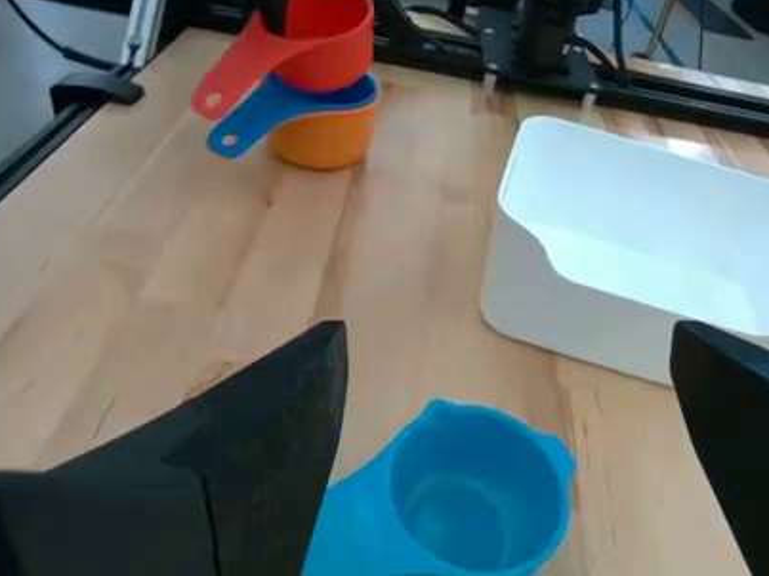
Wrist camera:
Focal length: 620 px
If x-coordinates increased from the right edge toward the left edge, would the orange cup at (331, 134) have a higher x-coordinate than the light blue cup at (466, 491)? yes
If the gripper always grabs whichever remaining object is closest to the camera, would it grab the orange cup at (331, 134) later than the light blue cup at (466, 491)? yes
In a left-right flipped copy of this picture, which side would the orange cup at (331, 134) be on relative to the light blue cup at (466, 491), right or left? right
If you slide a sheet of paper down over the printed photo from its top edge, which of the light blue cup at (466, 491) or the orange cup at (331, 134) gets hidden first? the orange cup
